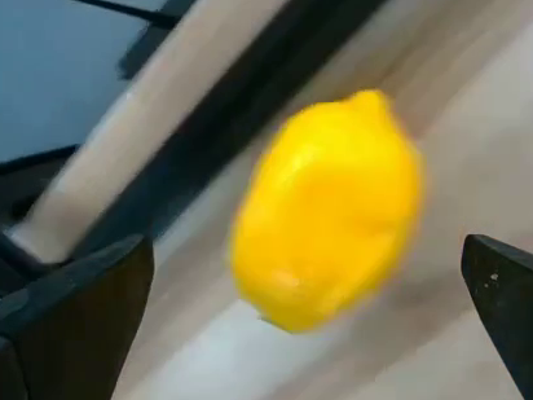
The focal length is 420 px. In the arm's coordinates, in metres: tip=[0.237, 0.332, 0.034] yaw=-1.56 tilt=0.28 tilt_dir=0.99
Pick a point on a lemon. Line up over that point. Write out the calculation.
Lemon: at (326, 211)
Where the gripper would land: (313, 256)
Offset right in the picture ≈ 0.003 m
Offset up in the picture ≈ 0.013 m
Picture right, in the arm's axes = (cos(yaw), sin(yaw)) = (cos(-1.56), sin(-1.56)) = (0.011, -1.000)
Picture up, in the arm's axes = (-sin(yaw), cos(yaw)) = (1.000, 0.011)
Move = offset right * picture right + offset up * picture up = 0.003 * (0.011, -1.000) + 0.013 * (1.000, 0.011) = (0.013, -0.003) m
Target = tip + move = (0.237, 0.332) + (0.013, -0.003) = (0.250, 0.329) m
Distance to move = sqrt(0.013^2 + (-0.003)^2) = 0.013 m
Already lined up (within 0.02 m)? 0.013 < 0.02, so yes
